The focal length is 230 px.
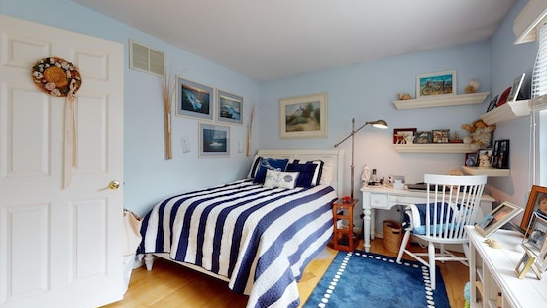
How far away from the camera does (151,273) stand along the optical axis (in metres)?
2.27

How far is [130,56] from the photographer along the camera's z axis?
228cm

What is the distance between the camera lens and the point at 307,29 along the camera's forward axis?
2.36 meters

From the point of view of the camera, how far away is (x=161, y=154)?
258 centimetres

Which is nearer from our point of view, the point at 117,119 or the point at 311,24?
the point at 117,119

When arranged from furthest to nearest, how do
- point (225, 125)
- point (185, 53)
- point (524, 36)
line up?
point (225, 125) → point (185, 53) → point (524, 36)

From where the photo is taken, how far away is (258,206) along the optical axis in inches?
80.0

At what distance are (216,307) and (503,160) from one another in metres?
2.69

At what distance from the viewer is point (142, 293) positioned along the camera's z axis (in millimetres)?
1963

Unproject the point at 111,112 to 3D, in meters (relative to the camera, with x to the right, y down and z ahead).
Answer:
(-1.28, -0.33, 1.79)

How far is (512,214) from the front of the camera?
1257 mm

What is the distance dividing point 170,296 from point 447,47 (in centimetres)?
390

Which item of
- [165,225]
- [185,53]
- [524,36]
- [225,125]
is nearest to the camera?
[524,36]

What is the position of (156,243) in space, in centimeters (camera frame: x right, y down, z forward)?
(-112, 84, 219)

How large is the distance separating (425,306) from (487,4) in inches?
97.1

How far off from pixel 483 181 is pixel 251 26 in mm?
2488

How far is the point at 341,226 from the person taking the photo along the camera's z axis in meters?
3.01

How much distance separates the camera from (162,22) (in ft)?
7.25

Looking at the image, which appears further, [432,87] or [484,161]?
[432,87]

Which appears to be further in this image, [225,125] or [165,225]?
[225,125]

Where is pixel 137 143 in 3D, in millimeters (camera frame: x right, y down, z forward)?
(-1399, -114, 2341)

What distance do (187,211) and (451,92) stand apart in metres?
3.21

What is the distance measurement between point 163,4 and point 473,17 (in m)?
2.77
